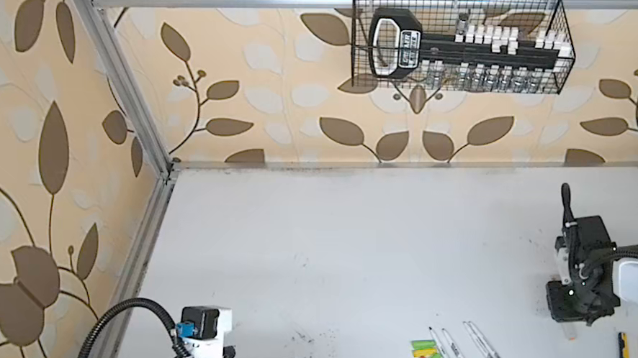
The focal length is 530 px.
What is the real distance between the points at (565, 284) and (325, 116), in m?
0.636
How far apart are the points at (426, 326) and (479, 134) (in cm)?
47.9
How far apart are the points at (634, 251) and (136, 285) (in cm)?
91.2
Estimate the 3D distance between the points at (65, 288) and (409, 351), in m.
0.610
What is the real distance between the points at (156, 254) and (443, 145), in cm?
67.3
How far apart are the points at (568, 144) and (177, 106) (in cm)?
88.8
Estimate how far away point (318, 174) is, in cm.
123.8
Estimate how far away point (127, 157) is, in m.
1.166
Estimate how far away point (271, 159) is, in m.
1.277
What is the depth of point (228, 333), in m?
0.576
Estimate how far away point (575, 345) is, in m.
0.936
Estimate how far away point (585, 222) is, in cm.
80.5
